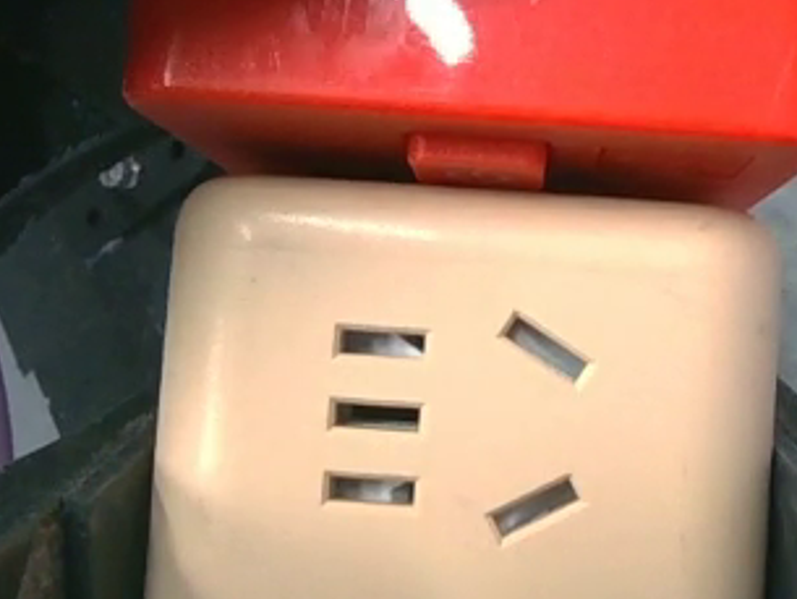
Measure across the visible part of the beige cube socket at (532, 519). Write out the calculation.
Actual size ≈ 5.3 cm
Opposite edges: (156, 495), (764, 534)
Size in the image = √((764 − 156)² + (534 − 495)²) = 609 px
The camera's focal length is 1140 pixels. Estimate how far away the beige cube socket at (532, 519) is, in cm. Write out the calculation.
Depth = focal length × actual size ÷ size in the image = 1140 × 5.3 ÷ 609 = 9.9 cm
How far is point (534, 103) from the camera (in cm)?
9.1
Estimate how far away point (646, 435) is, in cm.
9.8
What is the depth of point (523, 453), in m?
0.098
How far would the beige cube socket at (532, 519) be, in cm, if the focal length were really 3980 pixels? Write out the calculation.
Depth = focal length × actual size ÷ size in the image = 3980 × 5.3 ÷ 609 = 34.6 cm
